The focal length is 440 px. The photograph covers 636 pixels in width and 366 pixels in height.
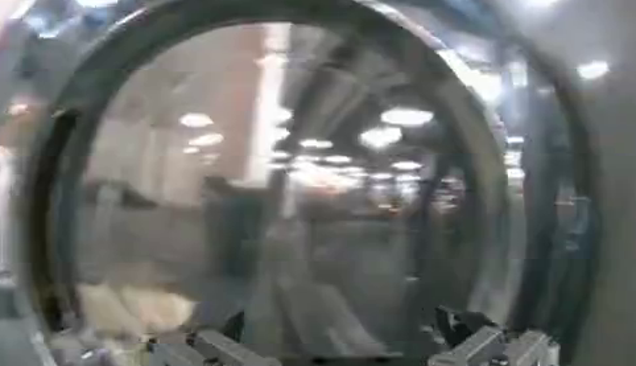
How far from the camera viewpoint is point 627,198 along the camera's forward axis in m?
0.407

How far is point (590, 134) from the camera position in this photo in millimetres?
426

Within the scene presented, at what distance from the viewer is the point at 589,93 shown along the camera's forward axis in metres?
0.430

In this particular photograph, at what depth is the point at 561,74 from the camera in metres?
0.446

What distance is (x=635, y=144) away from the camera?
1.329 ft

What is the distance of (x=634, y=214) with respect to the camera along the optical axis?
40.4 centimetres

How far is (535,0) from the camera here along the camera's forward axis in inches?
18.50

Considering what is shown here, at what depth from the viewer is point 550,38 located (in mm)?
456

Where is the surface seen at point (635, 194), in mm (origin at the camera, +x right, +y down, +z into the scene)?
(299, 11, 404)

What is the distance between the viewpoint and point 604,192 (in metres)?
0.415
